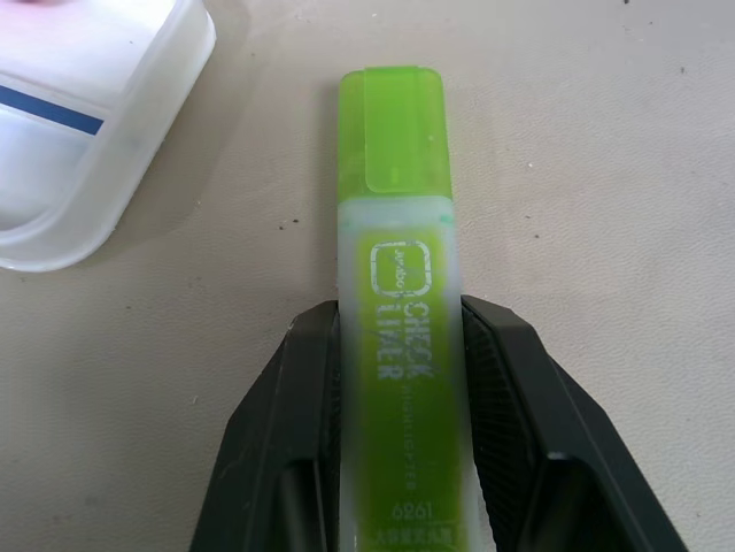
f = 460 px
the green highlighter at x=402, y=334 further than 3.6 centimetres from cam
yes
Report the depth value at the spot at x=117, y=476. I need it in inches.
3.6 inches
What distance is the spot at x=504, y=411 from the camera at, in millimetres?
65 millimetres
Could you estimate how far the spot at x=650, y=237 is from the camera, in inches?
4.4 inches
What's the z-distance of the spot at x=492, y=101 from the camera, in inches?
4.8 inches
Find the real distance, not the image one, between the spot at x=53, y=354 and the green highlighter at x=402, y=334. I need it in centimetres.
7.7 centimetres
